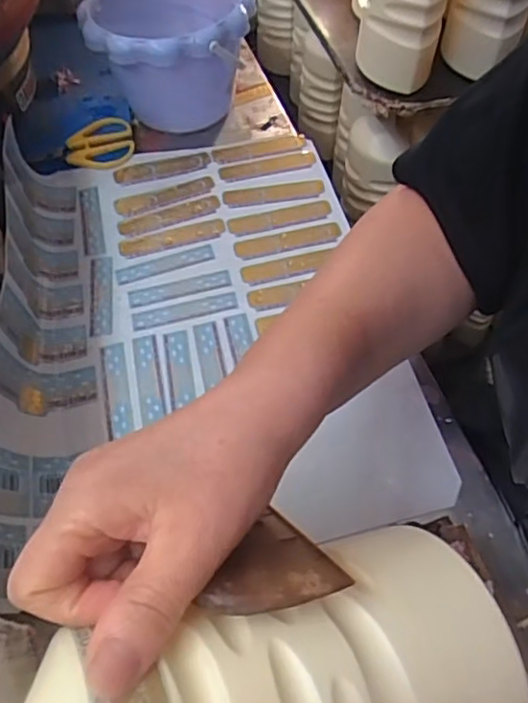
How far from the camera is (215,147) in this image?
609 mm

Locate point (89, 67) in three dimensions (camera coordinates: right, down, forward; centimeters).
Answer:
(-19.4, -31.7, 68.6)

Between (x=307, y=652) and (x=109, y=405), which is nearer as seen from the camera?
(x=307, y=652)

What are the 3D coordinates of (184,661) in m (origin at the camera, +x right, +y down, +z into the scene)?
(-0.027, 0.106, 0.220)

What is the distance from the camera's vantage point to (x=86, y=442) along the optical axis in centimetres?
44.4

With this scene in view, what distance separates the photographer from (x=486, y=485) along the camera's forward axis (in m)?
0.407

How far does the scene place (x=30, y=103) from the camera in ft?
2.100

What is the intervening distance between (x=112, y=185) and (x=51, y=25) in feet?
0.971

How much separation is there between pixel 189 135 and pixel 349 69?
0.183 m

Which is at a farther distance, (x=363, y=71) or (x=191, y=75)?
(x=363, y=71)

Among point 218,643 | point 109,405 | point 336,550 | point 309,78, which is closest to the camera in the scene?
point 218,643

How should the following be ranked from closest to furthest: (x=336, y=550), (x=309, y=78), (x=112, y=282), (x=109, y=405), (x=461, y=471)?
(x=336, y=550) → (x=461, y=471) → (x=109, y=405) → (x=112, y=282) → (x=309, y=78)

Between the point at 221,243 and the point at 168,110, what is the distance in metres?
0.169

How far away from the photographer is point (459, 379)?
440mm

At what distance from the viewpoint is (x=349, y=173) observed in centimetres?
75.1

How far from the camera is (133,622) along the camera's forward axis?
0.212 meters

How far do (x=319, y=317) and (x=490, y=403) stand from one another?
180 millimetres

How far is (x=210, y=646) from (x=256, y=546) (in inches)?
1.51

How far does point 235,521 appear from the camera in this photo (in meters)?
0.230

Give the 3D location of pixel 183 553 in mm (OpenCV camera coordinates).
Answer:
(-28, 70, 222)

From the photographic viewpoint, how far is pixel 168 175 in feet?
1.939

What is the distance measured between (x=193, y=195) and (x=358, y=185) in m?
0.260

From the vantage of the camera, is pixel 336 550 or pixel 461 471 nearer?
pixel 336 550
